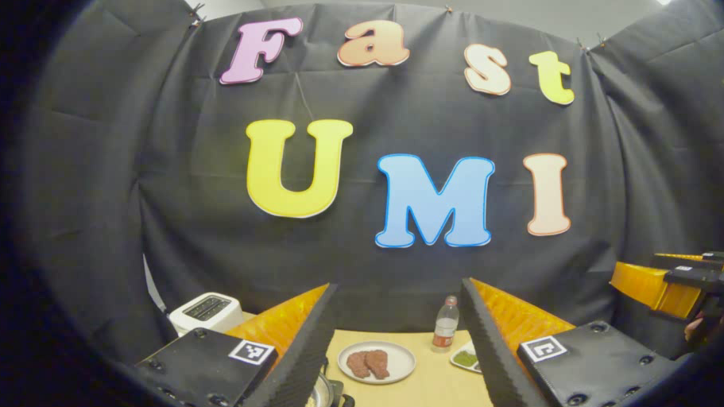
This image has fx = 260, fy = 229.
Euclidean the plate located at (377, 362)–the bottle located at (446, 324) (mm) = 229
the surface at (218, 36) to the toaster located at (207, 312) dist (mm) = 1225
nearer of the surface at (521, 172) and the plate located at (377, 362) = plate located at (377, 362)
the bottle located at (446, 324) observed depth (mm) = 607
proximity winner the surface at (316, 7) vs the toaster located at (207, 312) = toaster located at (207, 312)
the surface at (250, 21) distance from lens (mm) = 806
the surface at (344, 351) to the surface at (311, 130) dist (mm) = 757
